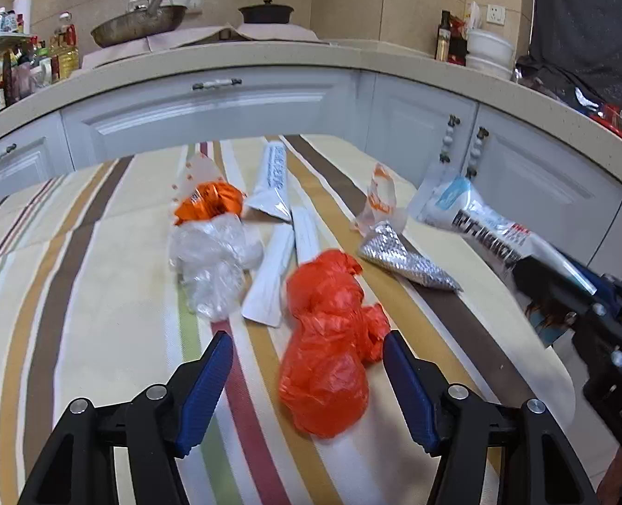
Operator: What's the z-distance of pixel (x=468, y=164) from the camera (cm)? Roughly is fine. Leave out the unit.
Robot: 50
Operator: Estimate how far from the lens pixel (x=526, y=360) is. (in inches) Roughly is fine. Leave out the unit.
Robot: 6
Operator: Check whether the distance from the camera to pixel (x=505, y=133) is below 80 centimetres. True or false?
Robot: True.
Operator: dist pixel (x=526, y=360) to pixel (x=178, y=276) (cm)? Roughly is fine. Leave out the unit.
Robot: 26
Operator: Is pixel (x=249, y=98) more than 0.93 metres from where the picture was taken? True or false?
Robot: False.
